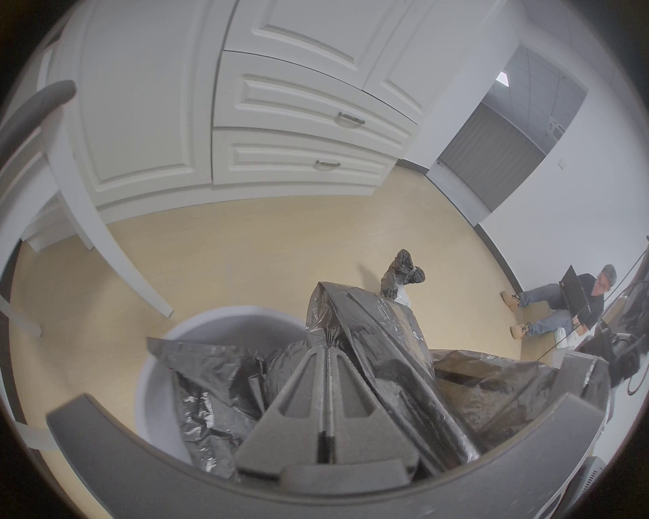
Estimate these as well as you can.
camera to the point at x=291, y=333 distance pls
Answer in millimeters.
194 mm

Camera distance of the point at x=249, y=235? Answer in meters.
0.506 m

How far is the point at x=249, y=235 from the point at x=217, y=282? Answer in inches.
6.9 in

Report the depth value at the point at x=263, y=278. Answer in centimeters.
44.8 cm

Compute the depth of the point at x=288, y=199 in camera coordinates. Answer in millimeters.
663 mm

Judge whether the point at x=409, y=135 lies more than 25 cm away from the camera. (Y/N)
Y

